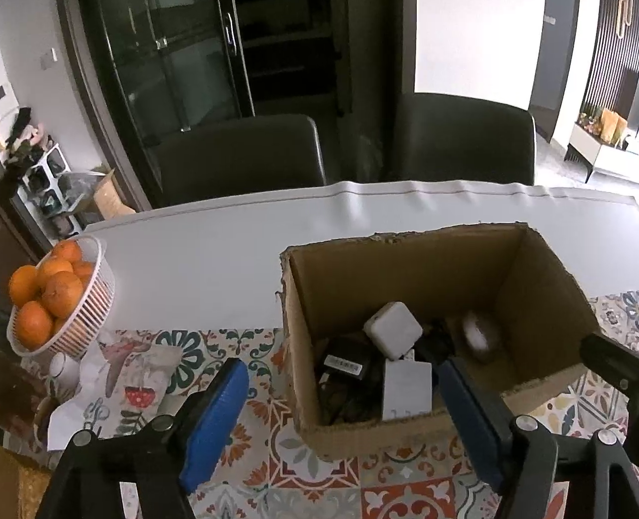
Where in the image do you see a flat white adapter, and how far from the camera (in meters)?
(407, 387), 0.263 meters

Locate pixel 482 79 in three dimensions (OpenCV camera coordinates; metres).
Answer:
(0.702, -0.827, 1.066)

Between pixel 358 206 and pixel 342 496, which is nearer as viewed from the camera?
pixel 342 496

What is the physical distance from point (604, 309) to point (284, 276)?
18.63 inches

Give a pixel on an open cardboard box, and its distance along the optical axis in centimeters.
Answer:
(547,267), 22.2 centimeters

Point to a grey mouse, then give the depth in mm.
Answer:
[478,333], 294 mm

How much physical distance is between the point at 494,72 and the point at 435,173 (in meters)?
0.866

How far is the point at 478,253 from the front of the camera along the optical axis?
10.35 inches

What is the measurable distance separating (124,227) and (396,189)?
0.569 metres

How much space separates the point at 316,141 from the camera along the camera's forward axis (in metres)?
0.570

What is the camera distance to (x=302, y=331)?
27.1cm

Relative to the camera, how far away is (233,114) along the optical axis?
4.437 ft

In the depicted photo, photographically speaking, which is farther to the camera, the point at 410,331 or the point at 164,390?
the point at 164,390

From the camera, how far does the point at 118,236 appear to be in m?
0.557

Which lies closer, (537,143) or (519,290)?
(519,290)

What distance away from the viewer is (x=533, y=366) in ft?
0.803

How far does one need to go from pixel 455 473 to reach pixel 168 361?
339 millimetres

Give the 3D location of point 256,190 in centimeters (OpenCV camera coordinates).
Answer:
(-12.9, -14.3, 61.3)

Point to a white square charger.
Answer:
(393, 328)

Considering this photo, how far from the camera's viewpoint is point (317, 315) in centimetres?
31.2

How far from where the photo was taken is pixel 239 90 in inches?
48.81
